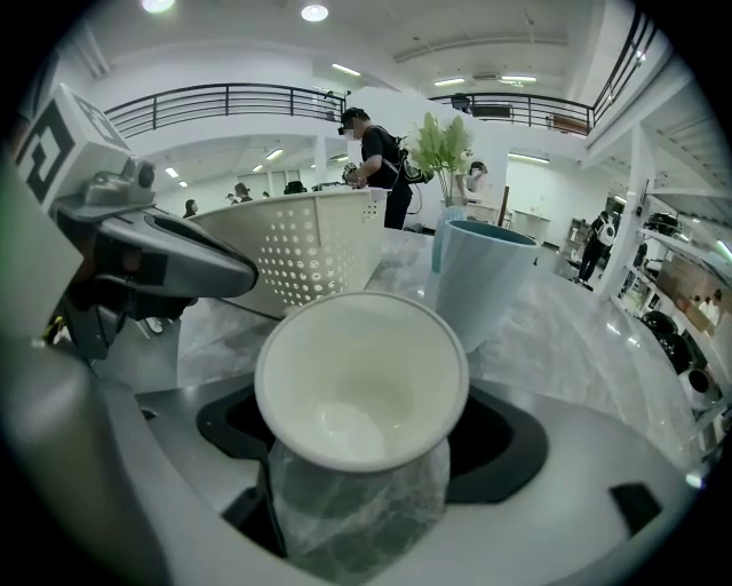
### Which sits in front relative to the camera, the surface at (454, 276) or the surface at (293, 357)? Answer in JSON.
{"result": "surface at (293, 357)"}

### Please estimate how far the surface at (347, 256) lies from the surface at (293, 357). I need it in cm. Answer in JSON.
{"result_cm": 11.7}

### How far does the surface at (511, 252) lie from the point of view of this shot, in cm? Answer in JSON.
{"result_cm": 8.9}

